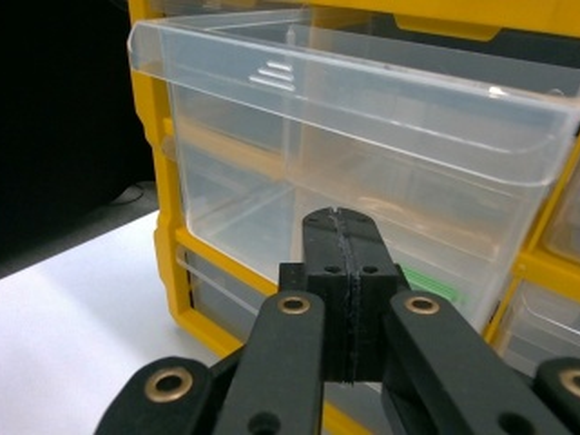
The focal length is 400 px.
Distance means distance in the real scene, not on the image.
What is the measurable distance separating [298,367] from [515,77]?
0.455ft

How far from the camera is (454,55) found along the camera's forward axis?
0.495ft

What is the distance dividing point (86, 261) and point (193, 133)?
0.972 ft

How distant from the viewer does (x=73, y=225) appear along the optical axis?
1.46 meters

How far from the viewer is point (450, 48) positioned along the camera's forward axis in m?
0.15

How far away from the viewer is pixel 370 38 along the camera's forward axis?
16.9 cm

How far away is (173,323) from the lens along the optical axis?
0.40 meters

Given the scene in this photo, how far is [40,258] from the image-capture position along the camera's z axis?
1350 mm

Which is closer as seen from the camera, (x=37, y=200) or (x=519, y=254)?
(x=519, y=254)

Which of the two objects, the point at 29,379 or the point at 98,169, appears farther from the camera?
the point at 98,169

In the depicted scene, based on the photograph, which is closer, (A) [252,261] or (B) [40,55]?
(A) [252,261]

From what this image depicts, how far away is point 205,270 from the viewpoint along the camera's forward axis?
1.045ft

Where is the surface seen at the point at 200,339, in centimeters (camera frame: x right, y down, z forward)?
(-8.3, 11.4, 36.8)

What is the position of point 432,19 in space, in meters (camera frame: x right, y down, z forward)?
(0.056, -0.078, 0.152)

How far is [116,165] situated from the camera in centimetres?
145.7

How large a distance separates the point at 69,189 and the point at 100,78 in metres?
0.38

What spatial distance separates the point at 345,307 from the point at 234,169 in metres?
0.18
